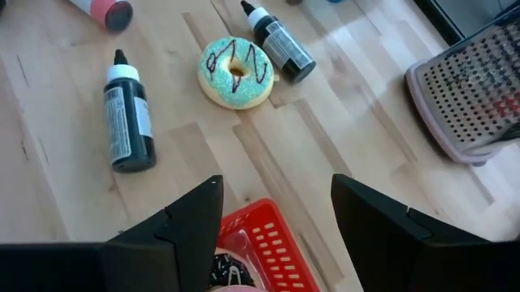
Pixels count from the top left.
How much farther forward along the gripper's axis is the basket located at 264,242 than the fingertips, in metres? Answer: 0.077
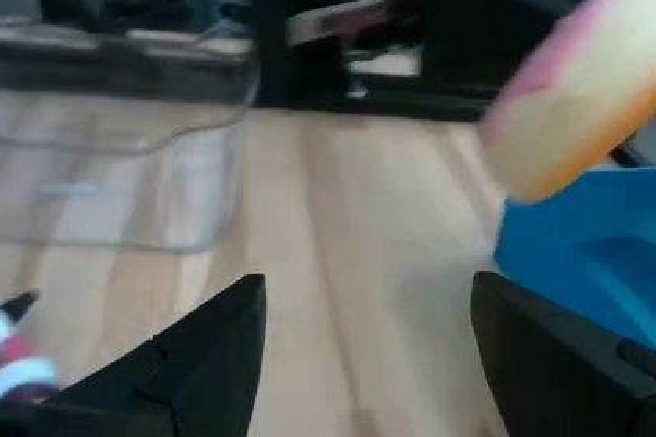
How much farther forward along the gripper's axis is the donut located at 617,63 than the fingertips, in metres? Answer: 0.038
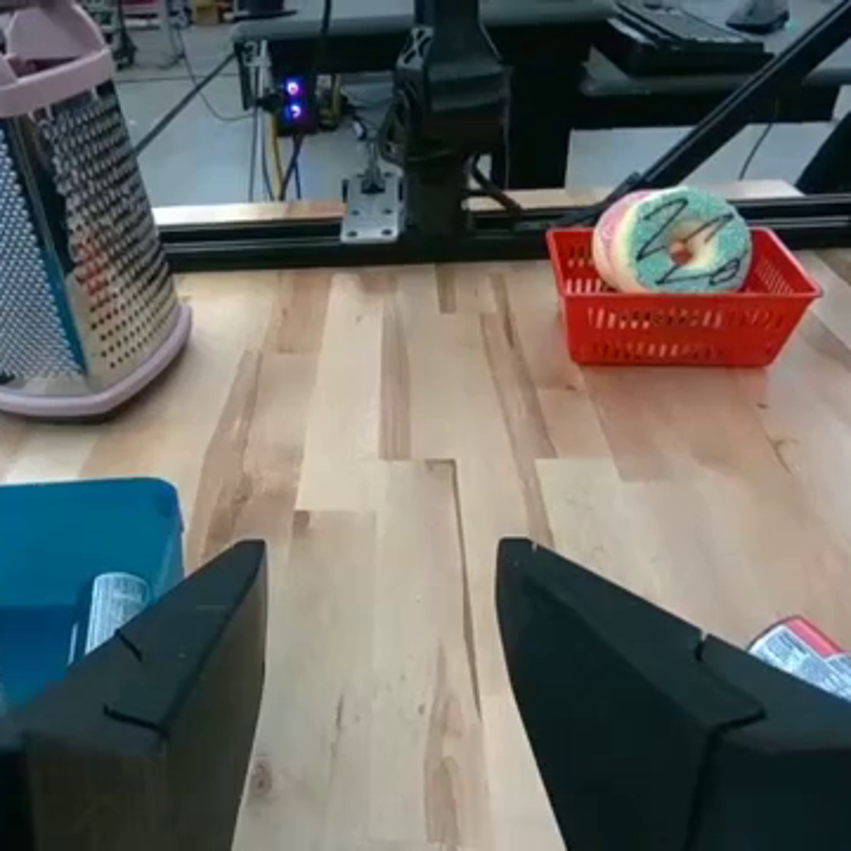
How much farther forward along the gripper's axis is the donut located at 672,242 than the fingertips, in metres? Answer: 0.392
